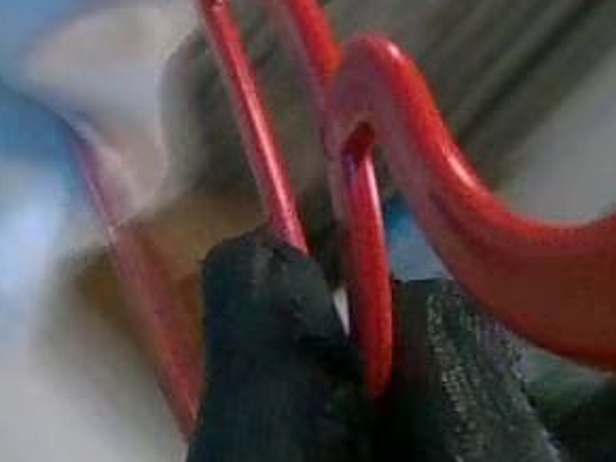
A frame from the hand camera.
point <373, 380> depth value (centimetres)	7.2
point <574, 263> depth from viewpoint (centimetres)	6.2
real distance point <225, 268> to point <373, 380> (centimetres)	1.7
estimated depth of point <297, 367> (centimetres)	6.6
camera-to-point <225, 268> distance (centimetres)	7.7
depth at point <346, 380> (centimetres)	6.7
